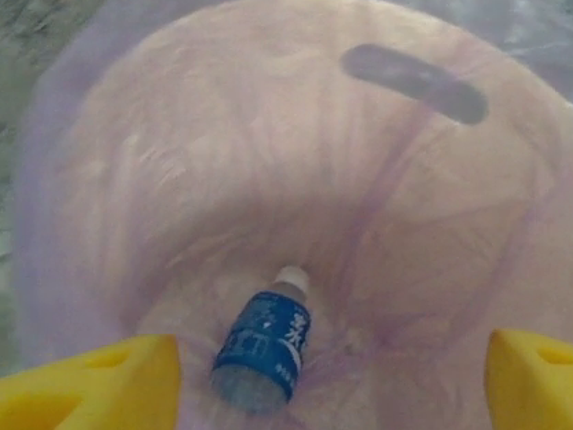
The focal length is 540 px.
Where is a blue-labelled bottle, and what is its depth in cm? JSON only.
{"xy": [264, 348], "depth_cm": 39.5}
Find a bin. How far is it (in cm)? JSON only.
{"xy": [139, 186], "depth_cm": 26.5}
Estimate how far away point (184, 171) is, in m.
0.311
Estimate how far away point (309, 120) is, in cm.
33.8
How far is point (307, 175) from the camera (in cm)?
38.4
